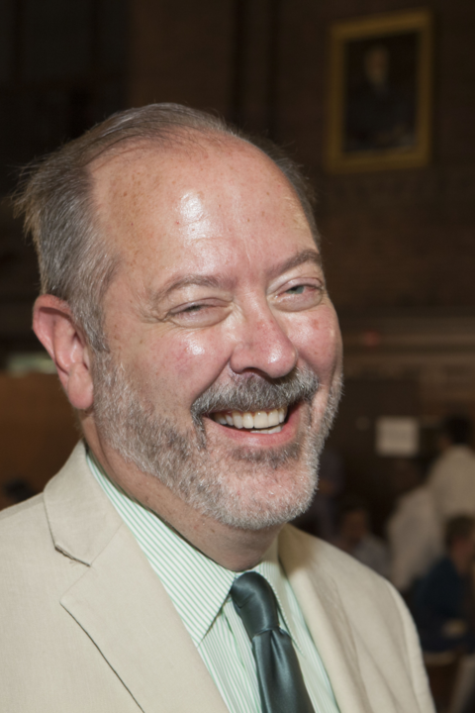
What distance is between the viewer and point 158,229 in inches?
43.7

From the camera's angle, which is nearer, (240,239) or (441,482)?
(240,239)

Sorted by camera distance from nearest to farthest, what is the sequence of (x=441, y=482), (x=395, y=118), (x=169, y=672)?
(x=169, y=672) → (x=441, y=482) → (x=395, y=118)

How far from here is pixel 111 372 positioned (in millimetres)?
1154

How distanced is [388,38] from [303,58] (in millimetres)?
780

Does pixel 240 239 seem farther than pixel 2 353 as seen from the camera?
No

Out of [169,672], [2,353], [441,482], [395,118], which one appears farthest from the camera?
[2,353]

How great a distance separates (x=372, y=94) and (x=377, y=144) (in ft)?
1.51

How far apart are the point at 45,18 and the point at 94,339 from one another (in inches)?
310

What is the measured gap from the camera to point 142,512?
3.92ft

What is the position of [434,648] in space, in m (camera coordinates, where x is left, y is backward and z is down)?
(-1.06, -3.74, 1.56)

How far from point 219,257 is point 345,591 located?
32.1 inches

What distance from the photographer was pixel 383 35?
20.0ft

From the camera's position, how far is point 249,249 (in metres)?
1.12

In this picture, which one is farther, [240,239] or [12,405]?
[12,405]

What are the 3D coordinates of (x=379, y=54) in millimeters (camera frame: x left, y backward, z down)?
(-1250, -6145, -2653)

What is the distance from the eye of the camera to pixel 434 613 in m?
3.93

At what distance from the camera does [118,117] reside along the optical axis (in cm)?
127

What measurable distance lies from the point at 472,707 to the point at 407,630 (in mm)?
1862

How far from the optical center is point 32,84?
7789 mm

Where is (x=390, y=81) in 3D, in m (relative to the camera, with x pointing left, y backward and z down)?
(-1.34, -6.13, -2.41)

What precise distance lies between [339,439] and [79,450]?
525cm

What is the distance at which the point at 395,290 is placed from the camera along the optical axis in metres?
6.12
